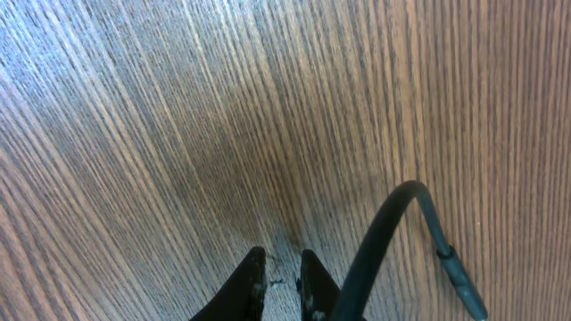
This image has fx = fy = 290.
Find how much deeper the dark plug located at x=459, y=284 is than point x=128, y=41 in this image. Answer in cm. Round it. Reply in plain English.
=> It's 3 centimeters deeper.
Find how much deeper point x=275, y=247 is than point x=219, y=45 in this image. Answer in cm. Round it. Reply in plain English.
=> It's 2 centimeters deeper.
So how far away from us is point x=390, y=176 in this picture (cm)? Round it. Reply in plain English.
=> It's roughly 10 centimeters from the lens.
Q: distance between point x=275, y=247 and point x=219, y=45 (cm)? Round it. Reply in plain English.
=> roughly 7 centimeters
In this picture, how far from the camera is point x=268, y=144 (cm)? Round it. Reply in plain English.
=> Close to 10 centimeters.
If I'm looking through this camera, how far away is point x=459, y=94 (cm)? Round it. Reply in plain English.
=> It's about 10 centimeters away.
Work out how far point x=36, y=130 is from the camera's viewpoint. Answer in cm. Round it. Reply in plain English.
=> Estimated at 9 centimeters.
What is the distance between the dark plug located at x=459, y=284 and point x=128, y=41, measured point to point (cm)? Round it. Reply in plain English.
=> Looks like 15 centimeters.
